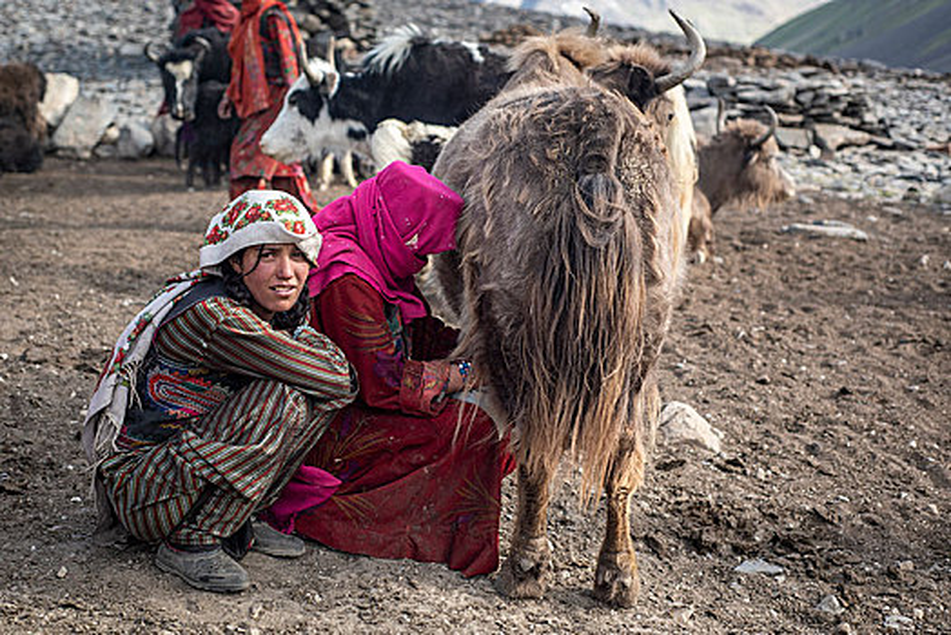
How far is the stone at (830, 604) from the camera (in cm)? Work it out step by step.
Endpoints: (817, 608), (844, 608)
Actual size ≈ 8.3 cm
Size in pixels = 844 - 817 = 27 px
Focal length ≈ 850 px
Depth = focal length * actual size / size in pixels = 850 * 8.3 / 27 = 261.3 cm
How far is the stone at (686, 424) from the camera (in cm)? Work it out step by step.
Endpoints: (659, 417), (722, 435)
Actual size ≈ 28.0 cm
Size in pixels = sqrt((722 - 659)^2 + (435 - 417)^2) = 66 px
Depth = focal length * actual size / size in pixels = 850 * 28.0 / 66 = 360.6 cm
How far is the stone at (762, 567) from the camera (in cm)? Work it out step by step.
Endpoints: (734, 568), (784, 570)
Actual size ≈ 16.1 cm
Size in pixels = sqrt((784 - 734)^2 + (570 - 568)^2) = 50 px
Depth = focal length * actual size / size in pixels = 850 * 16.1 / 50 = 273.7 cm
